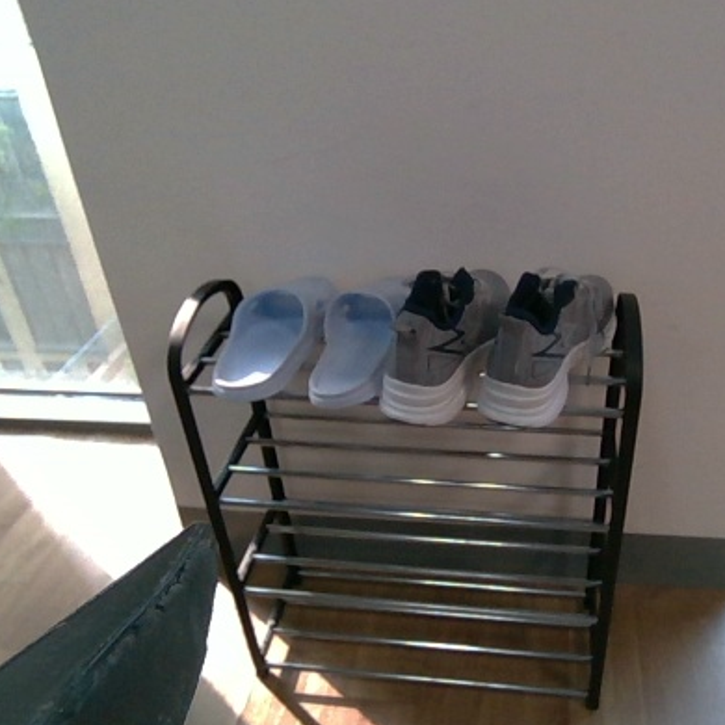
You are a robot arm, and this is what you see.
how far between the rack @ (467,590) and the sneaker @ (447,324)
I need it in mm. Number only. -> 541
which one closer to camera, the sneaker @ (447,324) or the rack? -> sneaker
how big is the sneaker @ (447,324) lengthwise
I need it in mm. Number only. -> 160
